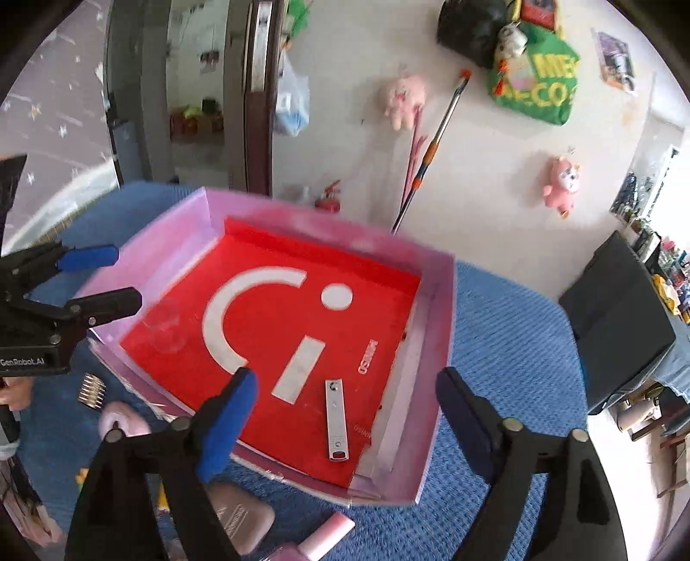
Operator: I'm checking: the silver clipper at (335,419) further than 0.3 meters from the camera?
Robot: nope
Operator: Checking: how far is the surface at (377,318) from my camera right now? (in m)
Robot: 0.26 meters.
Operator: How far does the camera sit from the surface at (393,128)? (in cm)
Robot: The depth is 85 centimeters.
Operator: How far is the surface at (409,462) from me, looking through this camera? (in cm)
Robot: The surface at (409,462) sits about 14 centimeters away.
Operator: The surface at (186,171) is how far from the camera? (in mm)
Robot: Roughly 2174 millimeters.
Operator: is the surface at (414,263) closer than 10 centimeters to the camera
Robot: nope
